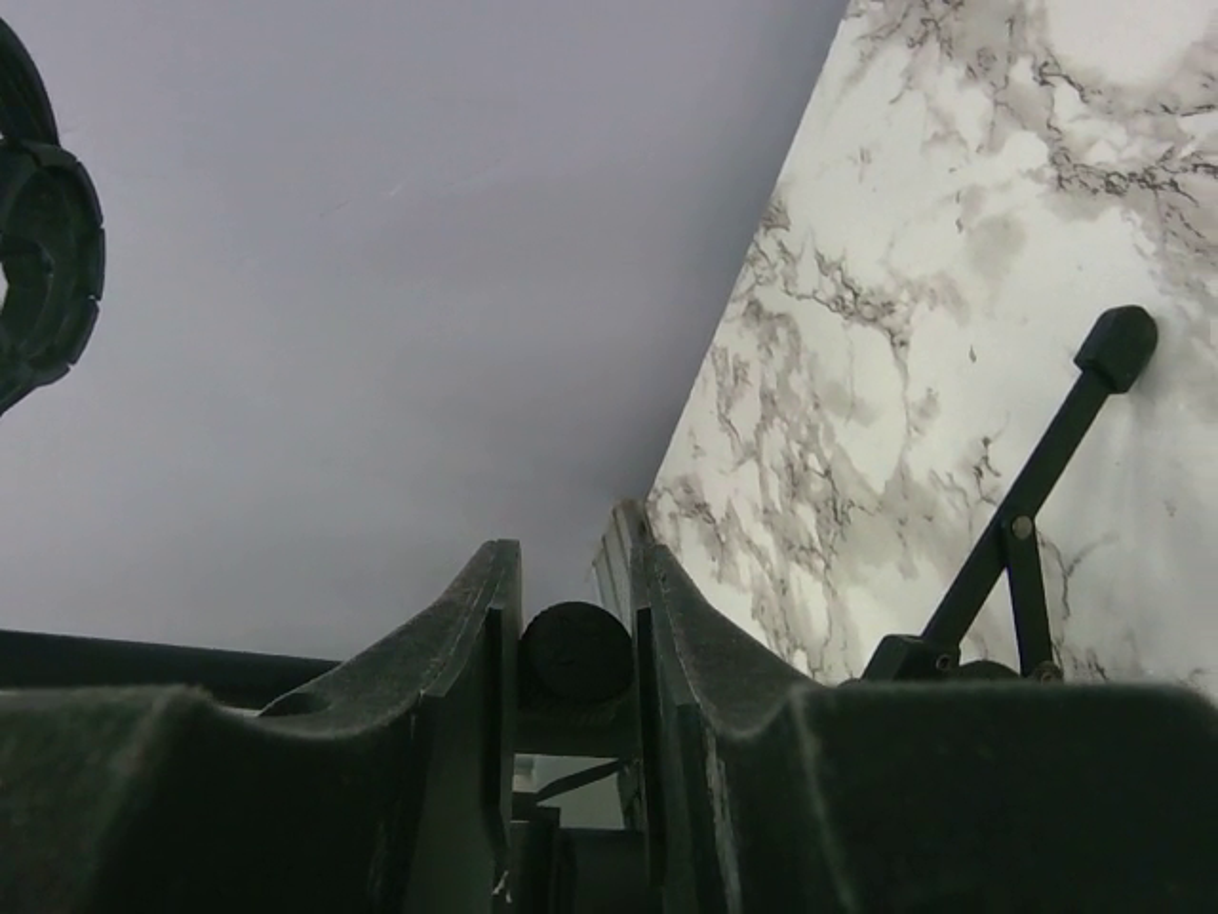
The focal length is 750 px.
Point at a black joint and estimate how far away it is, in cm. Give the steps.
Pixel: (1118, 347)
Edges: (1092, 327), (1146, 363)
Span in the image = √((1146 - 1092)² + (363 - 327)²) = 65 px
Physical span ≈ 1.6 cm
Distance from the camera = focal length · physical span / span in the image = 750 · 1.6 / 65 = 18.5 cm
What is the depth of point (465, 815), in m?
0.077
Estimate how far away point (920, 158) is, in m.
0.307
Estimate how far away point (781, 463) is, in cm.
37.5
